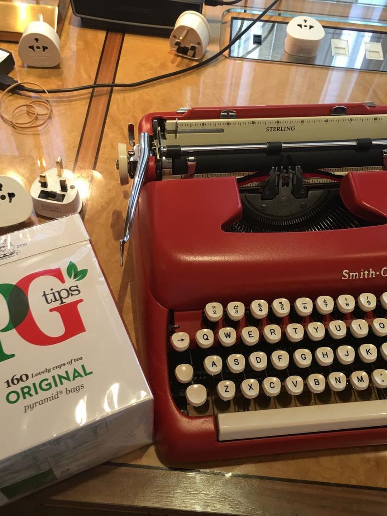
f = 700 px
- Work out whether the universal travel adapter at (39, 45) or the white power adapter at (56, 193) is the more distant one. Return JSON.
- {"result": "universal travel adapter"}
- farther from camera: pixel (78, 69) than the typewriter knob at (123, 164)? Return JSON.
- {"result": true}
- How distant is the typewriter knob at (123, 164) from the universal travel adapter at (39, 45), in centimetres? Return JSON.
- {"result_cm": 25.5}
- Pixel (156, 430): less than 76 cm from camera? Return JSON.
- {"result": true}
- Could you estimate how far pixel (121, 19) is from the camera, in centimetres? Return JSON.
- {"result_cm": 85.8}
